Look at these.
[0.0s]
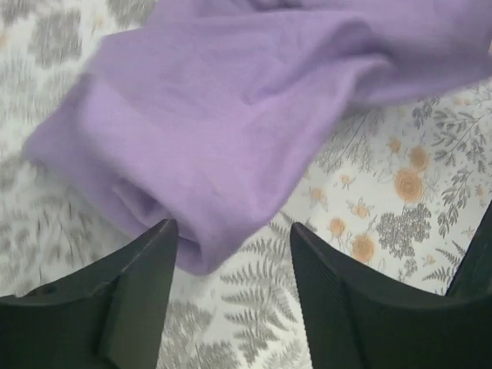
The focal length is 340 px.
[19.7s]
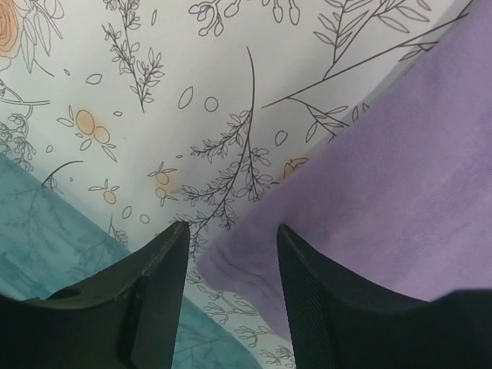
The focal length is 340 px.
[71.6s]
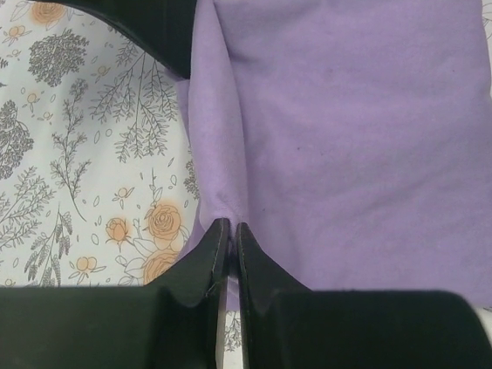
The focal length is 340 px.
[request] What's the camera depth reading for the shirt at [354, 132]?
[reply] approx. 242 millimetres
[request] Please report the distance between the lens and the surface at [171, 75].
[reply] approx. 290 millimetres
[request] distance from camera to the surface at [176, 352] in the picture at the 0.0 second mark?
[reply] approx. 314 millimetres
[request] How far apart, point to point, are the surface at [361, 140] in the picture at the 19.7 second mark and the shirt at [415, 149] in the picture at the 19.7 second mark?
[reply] approx. 18 millimetres
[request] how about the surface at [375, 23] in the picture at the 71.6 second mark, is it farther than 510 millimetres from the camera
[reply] no
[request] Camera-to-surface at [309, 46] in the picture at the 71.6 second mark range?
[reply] approx. 257 millimetres
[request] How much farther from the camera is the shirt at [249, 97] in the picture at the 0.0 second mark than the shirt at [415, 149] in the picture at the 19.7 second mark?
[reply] 172 millimetres
